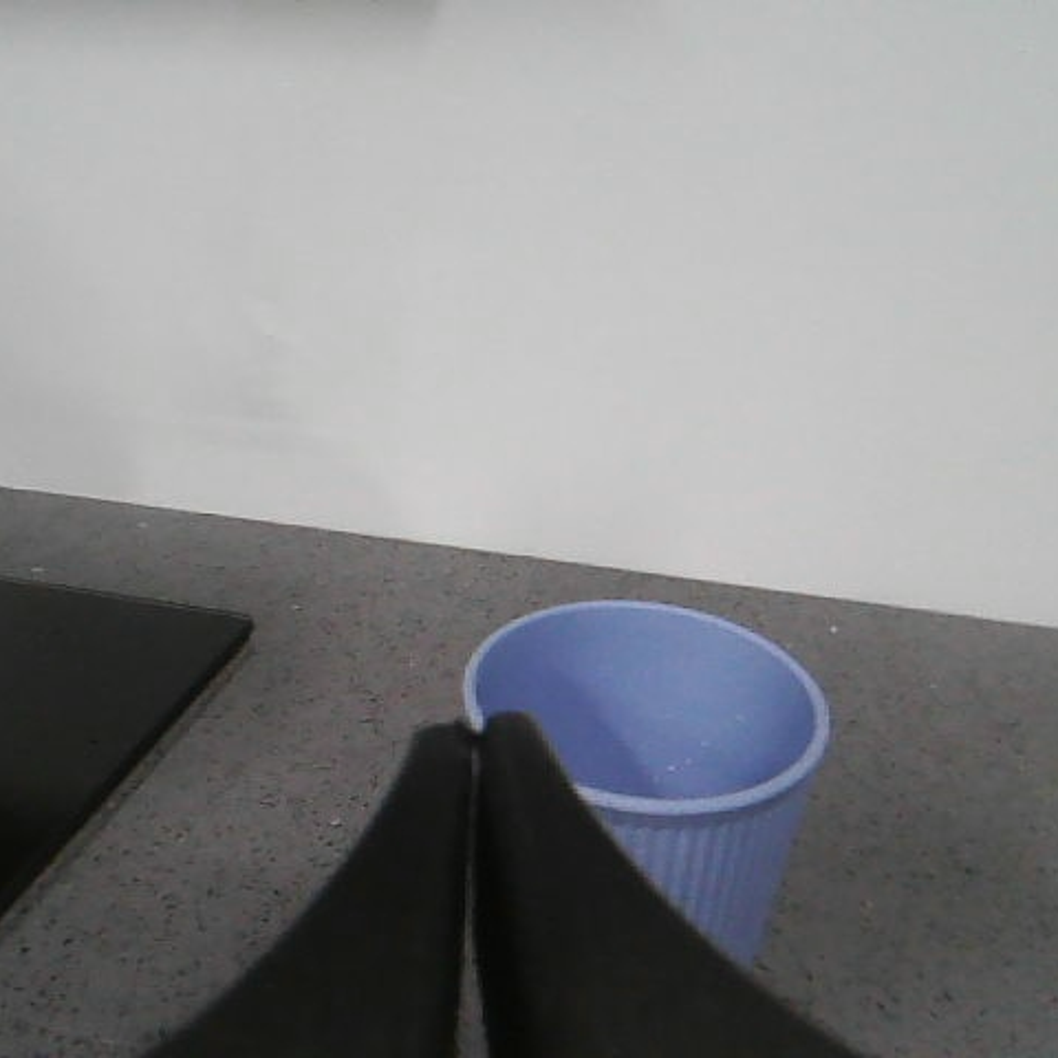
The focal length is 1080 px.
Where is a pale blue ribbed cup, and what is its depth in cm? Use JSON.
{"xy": [684, 726], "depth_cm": 28.5}
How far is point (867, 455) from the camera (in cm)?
48.6
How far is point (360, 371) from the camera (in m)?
0.53
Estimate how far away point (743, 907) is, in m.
0.23
